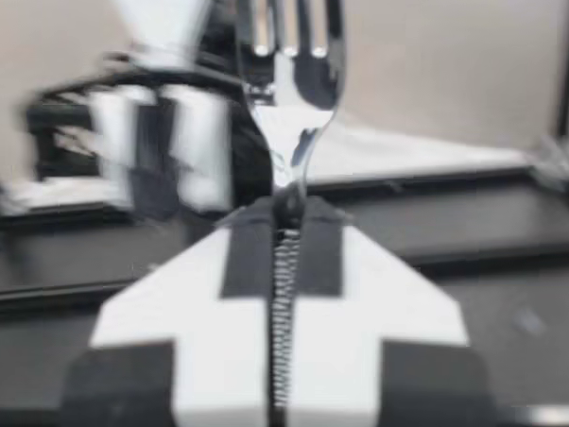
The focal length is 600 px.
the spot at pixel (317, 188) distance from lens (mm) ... 779
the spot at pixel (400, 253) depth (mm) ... 647
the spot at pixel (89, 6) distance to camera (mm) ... 742
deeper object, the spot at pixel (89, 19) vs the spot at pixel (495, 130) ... spot at pixel (495, 130)
